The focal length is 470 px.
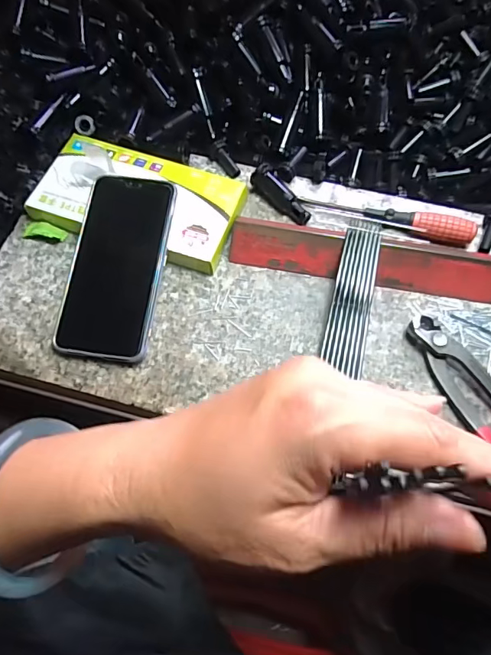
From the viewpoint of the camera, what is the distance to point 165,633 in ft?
1.366

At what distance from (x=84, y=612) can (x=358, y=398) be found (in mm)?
393

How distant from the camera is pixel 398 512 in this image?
0.467ft

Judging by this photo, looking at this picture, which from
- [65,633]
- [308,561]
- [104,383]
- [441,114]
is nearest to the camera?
[308,561]

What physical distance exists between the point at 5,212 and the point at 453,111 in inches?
17.15

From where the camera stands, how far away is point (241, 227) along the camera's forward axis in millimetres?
405

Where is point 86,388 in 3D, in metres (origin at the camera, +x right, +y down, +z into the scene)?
(-0.123, 0.047, 0.361)

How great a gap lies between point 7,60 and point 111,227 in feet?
0.715

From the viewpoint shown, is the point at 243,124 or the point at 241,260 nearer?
the point at 241,260

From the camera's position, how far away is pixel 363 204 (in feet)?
1.460

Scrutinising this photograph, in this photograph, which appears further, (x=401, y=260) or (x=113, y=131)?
(x=113, y=131)

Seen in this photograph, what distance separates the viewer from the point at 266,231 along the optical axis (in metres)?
0.399

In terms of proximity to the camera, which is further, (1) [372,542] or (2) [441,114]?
(2) [441,114]

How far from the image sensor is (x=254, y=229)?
40.0cm

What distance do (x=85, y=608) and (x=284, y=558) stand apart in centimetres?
35.7

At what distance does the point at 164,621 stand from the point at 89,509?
0.330 m

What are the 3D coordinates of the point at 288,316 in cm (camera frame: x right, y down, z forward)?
(3.6, -0.9, 39.1)

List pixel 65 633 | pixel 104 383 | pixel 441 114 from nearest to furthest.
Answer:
pixel 104 383, pixel 65 633, pixel 441 114

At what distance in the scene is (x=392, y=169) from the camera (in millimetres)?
456

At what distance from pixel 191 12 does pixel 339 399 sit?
1.594ft

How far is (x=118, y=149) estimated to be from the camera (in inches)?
17.25

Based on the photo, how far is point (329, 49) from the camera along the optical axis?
44.9 cm

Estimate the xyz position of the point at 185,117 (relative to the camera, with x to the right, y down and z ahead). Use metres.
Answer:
(-0.058, -0.204, 0.454)
